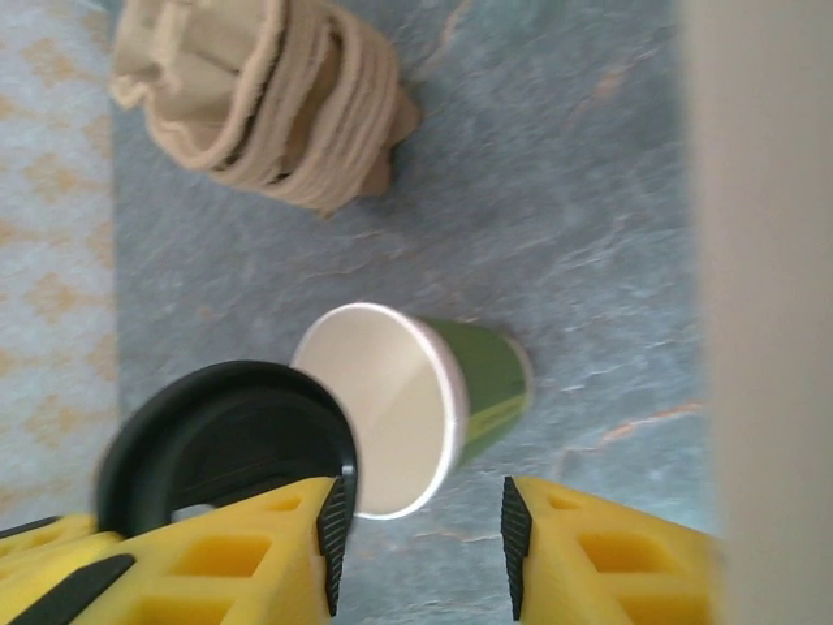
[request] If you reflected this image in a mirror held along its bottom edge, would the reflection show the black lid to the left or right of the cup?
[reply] left
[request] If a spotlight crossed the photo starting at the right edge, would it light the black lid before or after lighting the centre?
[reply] after
